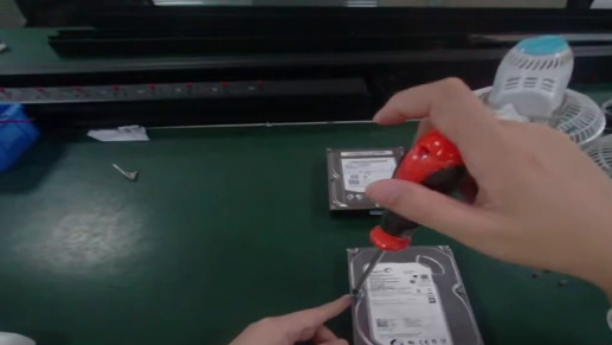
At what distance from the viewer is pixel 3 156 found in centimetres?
54.9

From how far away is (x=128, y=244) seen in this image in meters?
0.398

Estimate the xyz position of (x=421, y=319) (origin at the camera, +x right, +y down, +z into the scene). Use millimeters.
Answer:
(92, 153, 266)

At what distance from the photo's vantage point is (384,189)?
163 mm

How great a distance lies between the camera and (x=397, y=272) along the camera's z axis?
0.313 meters

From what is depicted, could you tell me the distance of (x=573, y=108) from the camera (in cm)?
49.7

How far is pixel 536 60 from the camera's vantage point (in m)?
0.452

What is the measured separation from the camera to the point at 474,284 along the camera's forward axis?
0.295m

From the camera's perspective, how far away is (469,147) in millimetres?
151

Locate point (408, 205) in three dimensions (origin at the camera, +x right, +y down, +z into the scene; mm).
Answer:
(45, 19, 159)

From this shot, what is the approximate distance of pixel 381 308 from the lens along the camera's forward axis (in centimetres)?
27.9

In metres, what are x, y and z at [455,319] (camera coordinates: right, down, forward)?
(0.120, 0.154, 0.264)
